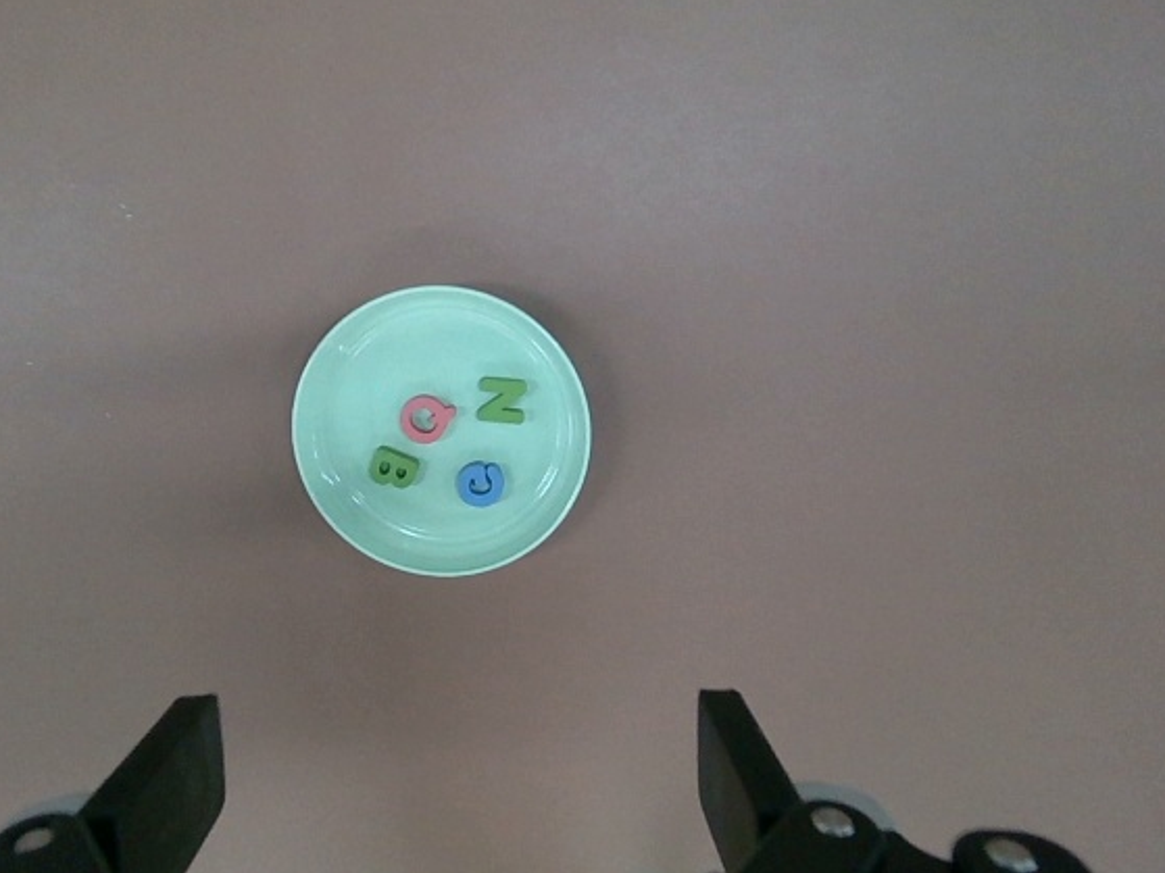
Judging by the image, how wide do you think the mint green plate near [422, 340] is, in mm? 196
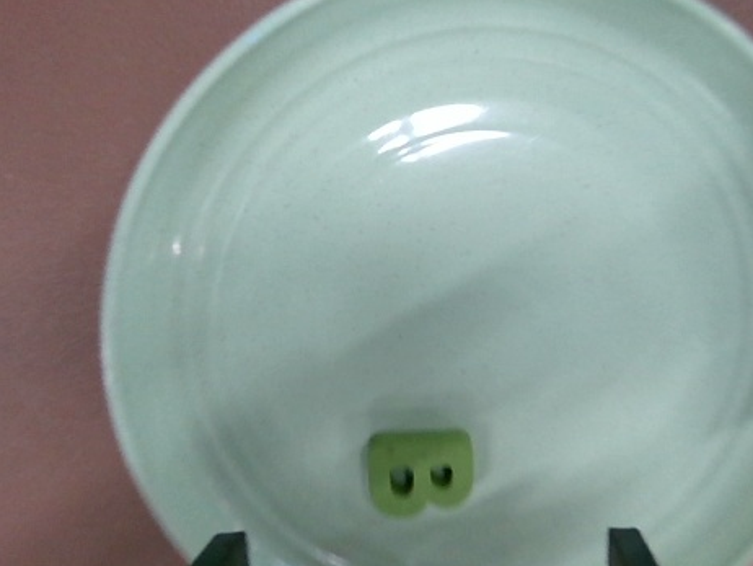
Judging by the image, how wide do you think the small green lower-case letter near [418, 468] is, in mm? 30
